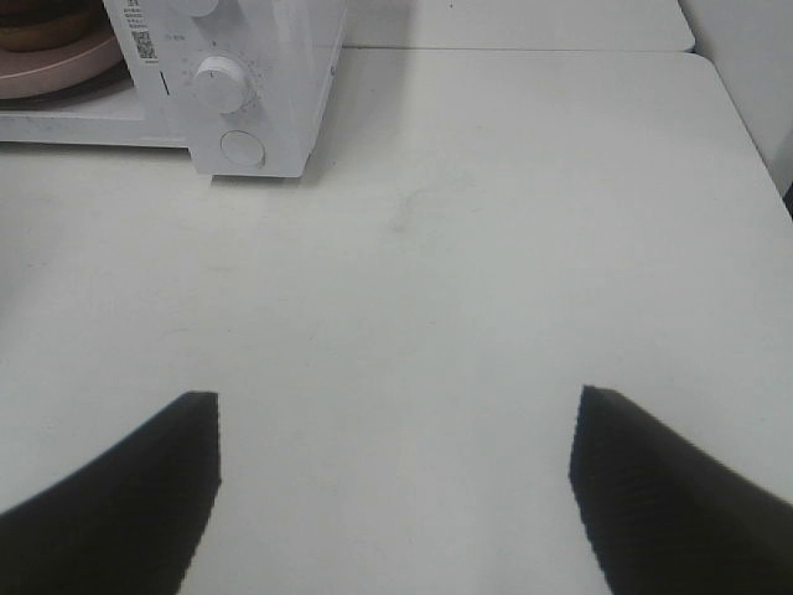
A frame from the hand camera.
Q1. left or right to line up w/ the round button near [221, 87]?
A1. Left.

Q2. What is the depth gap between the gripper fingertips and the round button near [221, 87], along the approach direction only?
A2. 14.5 in.

